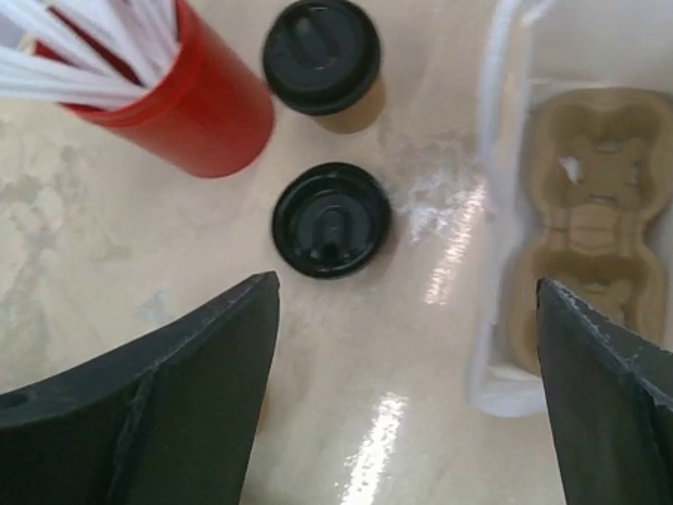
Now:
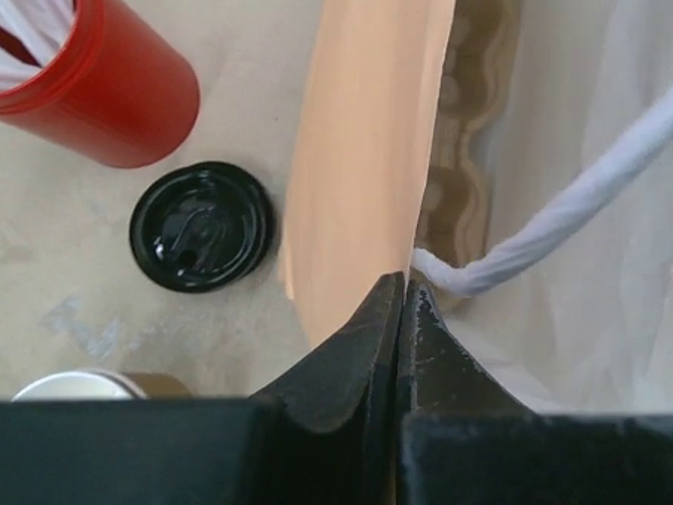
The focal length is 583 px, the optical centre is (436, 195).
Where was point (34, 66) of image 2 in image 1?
[142, 87]
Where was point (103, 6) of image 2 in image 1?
[202, 38]
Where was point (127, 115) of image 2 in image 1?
[215, 130]
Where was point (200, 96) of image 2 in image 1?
[274, 116]
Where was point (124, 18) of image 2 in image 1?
[216, 46]
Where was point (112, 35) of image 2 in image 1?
[207, 60]
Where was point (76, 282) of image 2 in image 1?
[166, 278]
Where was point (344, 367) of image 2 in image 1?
on the gripper
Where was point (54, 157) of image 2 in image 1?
[149, 168]
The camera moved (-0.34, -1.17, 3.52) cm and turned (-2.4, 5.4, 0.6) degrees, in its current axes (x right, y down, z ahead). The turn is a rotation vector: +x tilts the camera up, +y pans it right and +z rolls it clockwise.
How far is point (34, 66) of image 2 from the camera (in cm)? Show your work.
Same point in image 1: (142, 87)
Lens distortion: small
Corrected for the turn = (142, 87) rotated by (2.4, -5.4, -0.6) degrees = (65, 58)
Disparity in x = 65 - 34 = 31 px
Pixels from centre = 65 - 436 = -371 px
Depth = (focal length * move right - pixels from centre * move ahead) / disparity = (583 * (-0.34) - (-371) * 3.52) / 31 = (-198.22 - (-1305.92)) / 31 = 1107.7 / 31 = 35.7 cm
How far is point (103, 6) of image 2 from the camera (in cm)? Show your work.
Same point in image 1: (202, 38)
Lens distortion: small
Corrected for the turn = (202, 38) rotated by (2.4, -5.4, -0.6) degrees = (130, 7)
Disparity in x = 130 - 103 = 27 px
Pixels from centre = 130 - 436 = -306 px
Depth = (focal length * move right - pixels from centre * move ahead) / disparity = (583 * (-0.34) - (-306) * 3.52) / 27 = (-198.22 - (-1077.12)) / 27 = 878.9 / 27 = 32.6 cm
